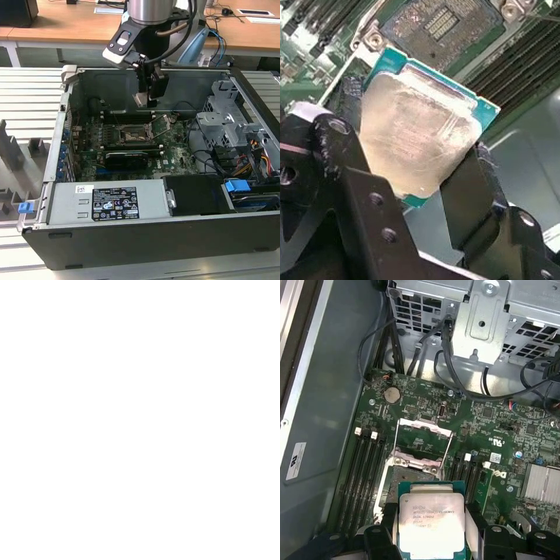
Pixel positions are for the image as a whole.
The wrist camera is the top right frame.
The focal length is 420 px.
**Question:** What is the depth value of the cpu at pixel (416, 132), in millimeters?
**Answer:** Close to 143 millimeters.

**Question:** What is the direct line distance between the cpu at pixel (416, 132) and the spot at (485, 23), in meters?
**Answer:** Around 0.147 meters.

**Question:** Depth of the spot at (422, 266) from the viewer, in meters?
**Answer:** Its depth is about 0.075 meters.

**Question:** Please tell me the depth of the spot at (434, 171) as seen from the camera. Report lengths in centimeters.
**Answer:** 15.2 centimeters from the camera.

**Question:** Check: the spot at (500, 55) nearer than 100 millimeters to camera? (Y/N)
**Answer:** N

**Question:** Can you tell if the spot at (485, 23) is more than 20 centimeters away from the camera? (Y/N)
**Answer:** Y

